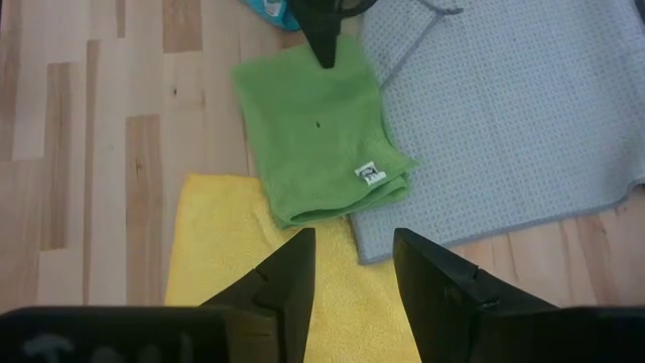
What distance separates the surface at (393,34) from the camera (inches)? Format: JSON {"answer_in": 15.3}
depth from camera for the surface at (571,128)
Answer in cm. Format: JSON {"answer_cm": 37.4}
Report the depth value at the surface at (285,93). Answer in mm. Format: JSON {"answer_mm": 357}
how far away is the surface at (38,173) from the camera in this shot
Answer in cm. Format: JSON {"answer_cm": 34.8}
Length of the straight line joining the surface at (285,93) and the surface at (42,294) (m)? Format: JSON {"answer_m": 0.322}
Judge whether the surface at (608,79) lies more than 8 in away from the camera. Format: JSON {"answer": true}
